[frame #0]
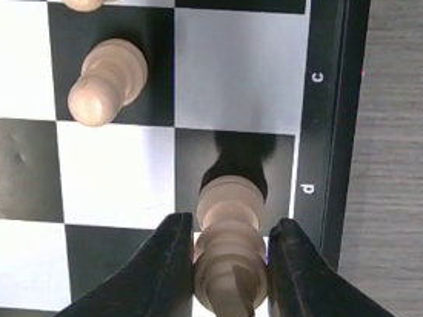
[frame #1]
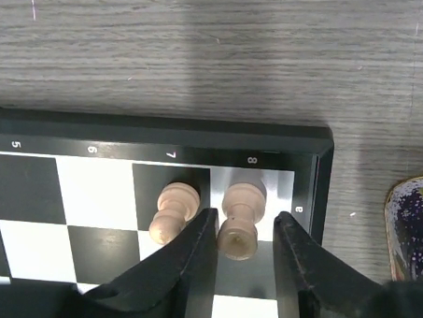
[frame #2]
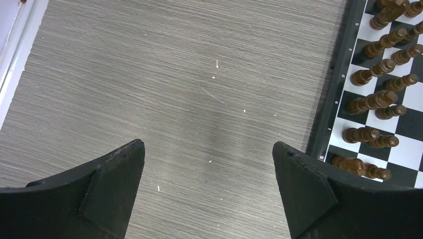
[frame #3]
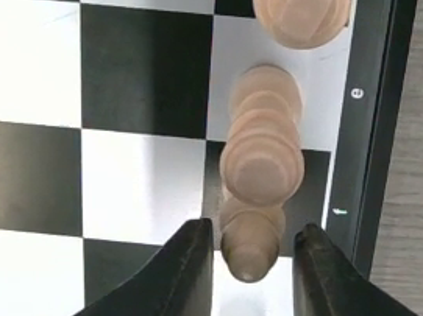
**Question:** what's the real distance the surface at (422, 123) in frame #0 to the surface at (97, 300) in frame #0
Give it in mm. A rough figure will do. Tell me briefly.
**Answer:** roughly 122 millimeters

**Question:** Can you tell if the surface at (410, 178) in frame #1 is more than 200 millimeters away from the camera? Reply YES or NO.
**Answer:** NO

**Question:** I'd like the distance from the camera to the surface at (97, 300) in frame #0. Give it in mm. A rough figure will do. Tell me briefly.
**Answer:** Estimated at 94 millimeters.

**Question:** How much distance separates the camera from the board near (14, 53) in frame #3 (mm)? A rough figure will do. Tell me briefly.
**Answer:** Roughly 167 millimeters.

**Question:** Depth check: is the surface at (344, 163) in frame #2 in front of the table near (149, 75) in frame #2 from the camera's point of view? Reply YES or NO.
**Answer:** YES

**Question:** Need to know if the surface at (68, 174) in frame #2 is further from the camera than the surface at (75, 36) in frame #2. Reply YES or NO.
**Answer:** NO

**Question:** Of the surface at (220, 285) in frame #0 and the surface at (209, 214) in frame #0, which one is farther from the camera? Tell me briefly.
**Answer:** The surface at (209, 214) in frame #0 is more distant.

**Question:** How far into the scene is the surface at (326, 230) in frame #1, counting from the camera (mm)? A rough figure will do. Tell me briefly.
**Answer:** Looks like 180 millimeters.

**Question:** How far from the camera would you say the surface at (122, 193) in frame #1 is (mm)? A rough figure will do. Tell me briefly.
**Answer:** About 171 millimeters.

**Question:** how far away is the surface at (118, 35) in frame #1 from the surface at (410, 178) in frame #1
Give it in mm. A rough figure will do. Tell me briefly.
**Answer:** It's about 132 millimeters.

